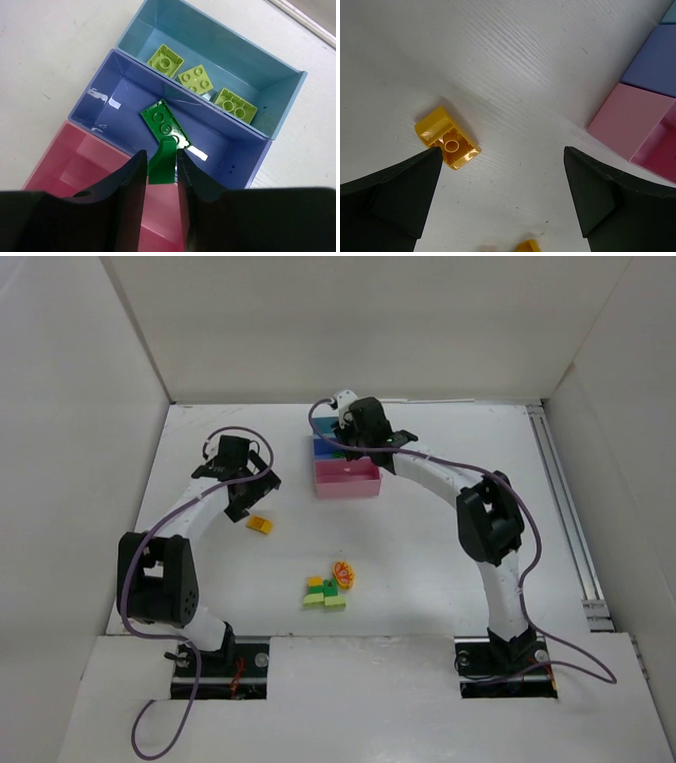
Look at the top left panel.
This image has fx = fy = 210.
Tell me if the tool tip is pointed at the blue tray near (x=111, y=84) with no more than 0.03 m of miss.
No.

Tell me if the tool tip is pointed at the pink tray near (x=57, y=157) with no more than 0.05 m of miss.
No.

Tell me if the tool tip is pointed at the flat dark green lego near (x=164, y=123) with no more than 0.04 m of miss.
No.

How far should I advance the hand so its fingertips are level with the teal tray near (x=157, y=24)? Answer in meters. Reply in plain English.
Depth-wise, along the approach, the teal tray near (x=157, y=24) lies in front of the fingers by 0.173 m.

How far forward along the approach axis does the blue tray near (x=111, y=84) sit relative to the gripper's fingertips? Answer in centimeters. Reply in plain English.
Ignoring sideways offset, the blue tray near (x=111, y=84) is ahead of the fingertips along the gripper's pointing direction by 9.9 cm.

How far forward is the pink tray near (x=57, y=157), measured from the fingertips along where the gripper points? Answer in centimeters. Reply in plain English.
Moving straight along its axis, the tool tip reaches the level of the pink tray near (x=57, y=157) after 2.5 cm.

